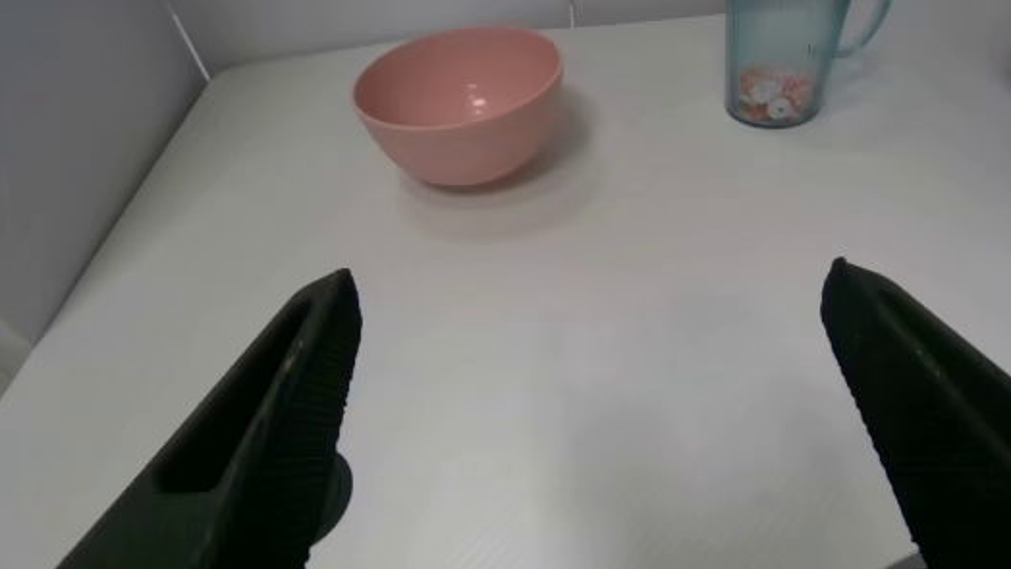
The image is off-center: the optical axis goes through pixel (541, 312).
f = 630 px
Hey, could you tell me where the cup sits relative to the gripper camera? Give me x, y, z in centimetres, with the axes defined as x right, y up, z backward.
(15.6, 19.5, -39.1)
